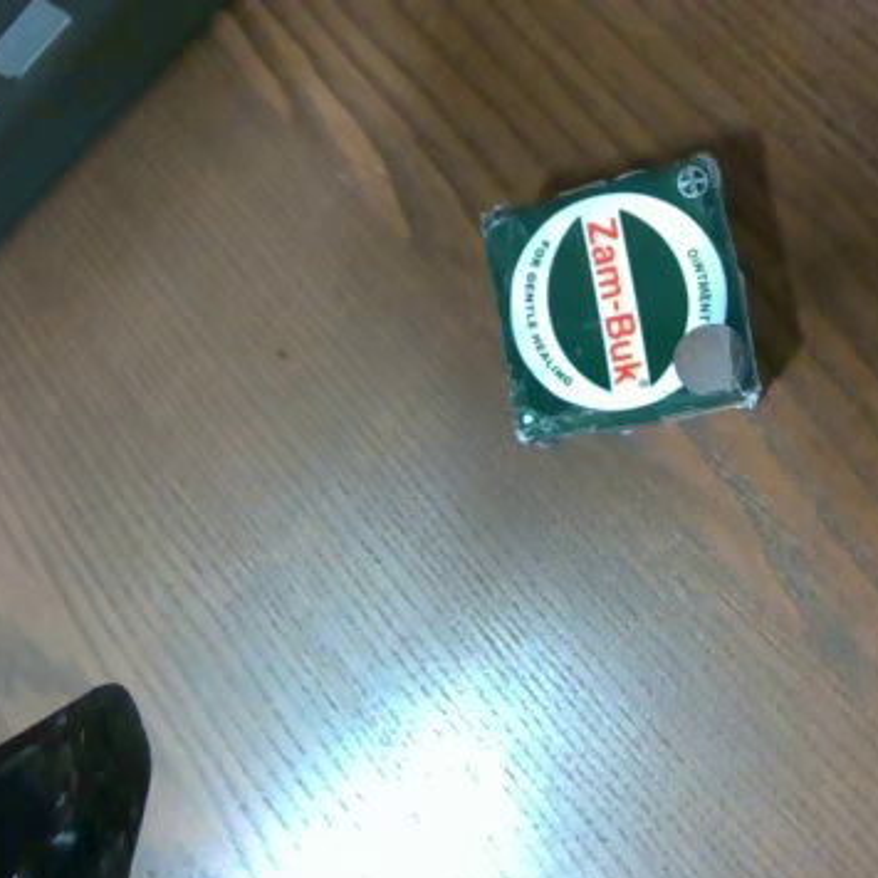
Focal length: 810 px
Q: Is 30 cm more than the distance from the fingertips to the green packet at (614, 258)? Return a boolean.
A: True
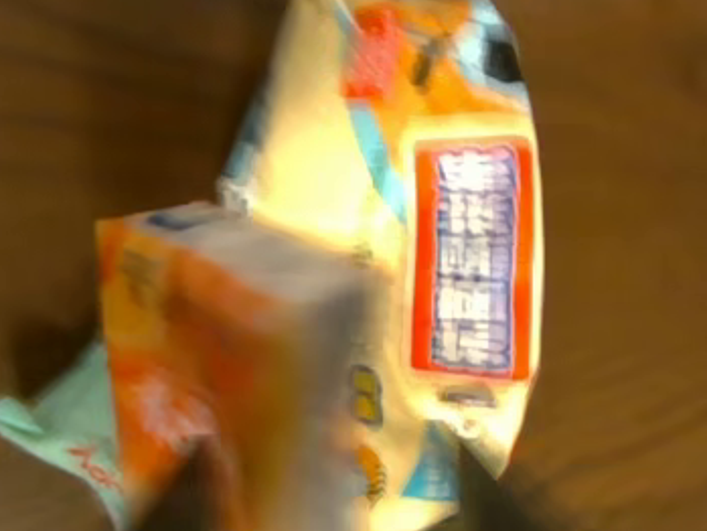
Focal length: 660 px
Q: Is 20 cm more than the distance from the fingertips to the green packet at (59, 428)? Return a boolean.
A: True
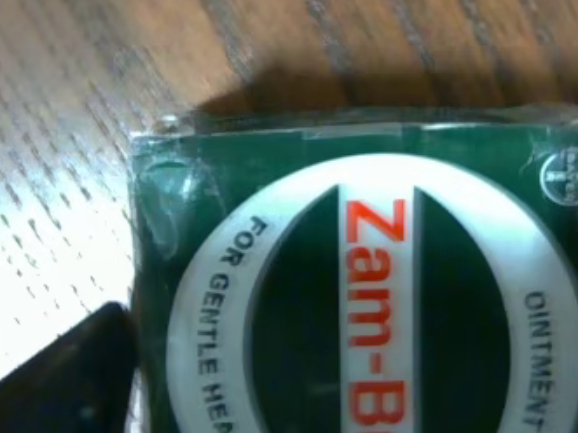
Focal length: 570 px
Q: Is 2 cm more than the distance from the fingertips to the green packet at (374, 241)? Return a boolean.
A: False
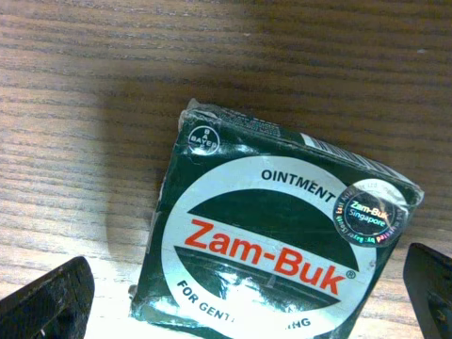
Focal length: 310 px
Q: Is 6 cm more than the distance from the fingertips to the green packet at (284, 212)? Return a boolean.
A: True
